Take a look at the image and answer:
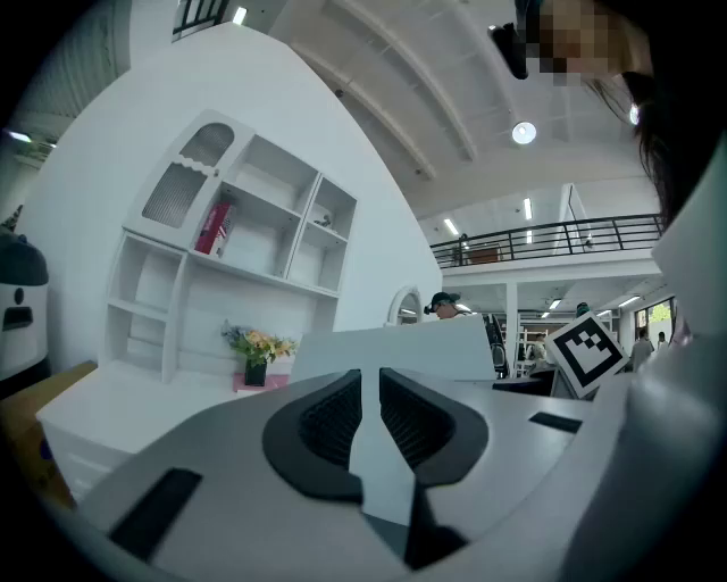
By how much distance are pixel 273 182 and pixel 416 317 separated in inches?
71.21

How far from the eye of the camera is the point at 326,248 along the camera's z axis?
1.081 meters

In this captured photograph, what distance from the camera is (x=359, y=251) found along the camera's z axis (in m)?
1.348

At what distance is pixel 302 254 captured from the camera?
40.18 inches

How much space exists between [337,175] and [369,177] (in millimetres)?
419

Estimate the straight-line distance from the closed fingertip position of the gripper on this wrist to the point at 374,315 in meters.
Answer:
1.338

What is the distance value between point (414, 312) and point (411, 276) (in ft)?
1.310

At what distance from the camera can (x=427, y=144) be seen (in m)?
3.714

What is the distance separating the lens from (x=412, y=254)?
6.413 feet

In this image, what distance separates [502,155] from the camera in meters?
3.165

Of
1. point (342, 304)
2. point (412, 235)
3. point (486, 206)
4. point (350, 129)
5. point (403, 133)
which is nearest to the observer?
point (342, 304)

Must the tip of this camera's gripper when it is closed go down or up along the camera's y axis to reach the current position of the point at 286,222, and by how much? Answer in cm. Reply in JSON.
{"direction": "up", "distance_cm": 40.0}

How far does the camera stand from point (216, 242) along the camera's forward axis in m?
0.569

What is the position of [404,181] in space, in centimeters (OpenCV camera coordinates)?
(122.6, -337.3, 483.0)

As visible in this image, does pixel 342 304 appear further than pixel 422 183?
No

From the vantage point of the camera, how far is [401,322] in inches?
67.55

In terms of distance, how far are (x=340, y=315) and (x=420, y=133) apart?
504.9cm

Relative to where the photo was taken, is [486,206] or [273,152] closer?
[273,152]

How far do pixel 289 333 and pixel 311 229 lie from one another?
609mm

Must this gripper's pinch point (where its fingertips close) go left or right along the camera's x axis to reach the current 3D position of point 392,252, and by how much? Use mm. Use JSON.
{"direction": "right", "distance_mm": 253}

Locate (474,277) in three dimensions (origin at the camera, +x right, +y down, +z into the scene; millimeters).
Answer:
(2573, -247, 3689)

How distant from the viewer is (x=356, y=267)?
1.312m

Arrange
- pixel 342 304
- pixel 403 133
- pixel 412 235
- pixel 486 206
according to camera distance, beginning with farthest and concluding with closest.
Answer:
pixel 486 206 → pixel 403 133 → pixel 412 235 → pixel 342 304

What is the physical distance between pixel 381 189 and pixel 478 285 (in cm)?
335.0

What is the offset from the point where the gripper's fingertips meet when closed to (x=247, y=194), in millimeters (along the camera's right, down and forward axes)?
(-533, -467, 506)

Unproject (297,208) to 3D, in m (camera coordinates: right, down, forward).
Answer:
(-0.391, -0.453, 0.886)
